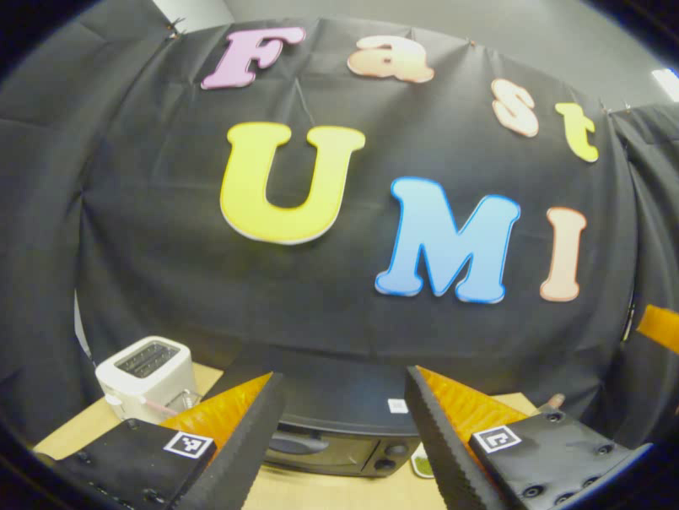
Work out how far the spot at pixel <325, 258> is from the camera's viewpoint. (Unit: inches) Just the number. 25.0
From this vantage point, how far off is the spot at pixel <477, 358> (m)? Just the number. 0.658
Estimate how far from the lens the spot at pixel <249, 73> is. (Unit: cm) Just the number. 61.1
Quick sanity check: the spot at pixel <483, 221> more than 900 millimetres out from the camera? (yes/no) no
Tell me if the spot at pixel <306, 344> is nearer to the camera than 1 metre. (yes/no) yes
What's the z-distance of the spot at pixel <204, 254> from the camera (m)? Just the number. 0.637
